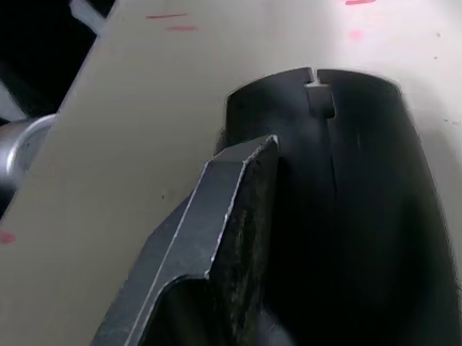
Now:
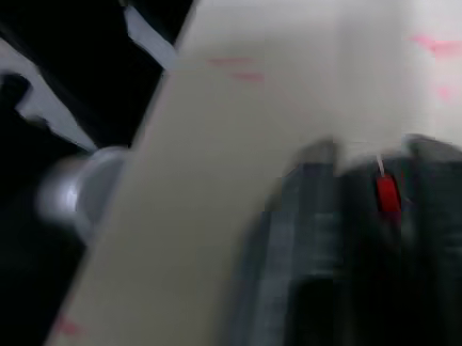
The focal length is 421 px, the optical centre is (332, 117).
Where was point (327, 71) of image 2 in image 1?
[254, 19]
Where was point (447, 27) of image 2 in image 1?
out of view
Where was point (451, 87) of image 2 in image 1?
[363, 32]
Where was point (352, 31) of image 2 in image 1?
out of view
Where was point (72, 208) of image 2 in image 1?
[8, 168]
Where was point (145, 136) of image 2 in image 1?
[80, 77]
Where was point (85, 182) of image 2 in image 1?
[20, 143]
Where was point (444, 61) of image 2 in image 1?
[358, 11]
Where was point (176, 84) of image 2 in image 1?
[112, 33]
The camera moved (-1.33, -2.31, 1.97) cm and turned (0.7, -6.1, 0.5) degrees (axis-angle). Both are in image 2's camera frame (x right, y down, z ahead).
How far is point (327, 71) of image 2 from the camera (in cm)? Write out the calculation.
In image 1: (254, 19)
Lens distortion: small
Without the rotation = (254, 19) rotated by (-0.7, 6.1, -0.5) degrees = (299, 26)
Shift in y = 26 - 71 = -45 px
Pixels from centre = 26 - 117 = -91 px
Depth = (focal length * move down - pixels from centre * move ahead) / shift = (421 * (-2.31) - (-91) * 1.97) / (-45) = (-972.51 - (-179.27)) / (-45) = -793.24 / (-45) = 17.6 cm
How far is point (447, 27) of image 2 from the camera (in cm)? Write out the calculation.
In image 1: out of view, so can't triangulate
Estimated depth: about 18.0 cm
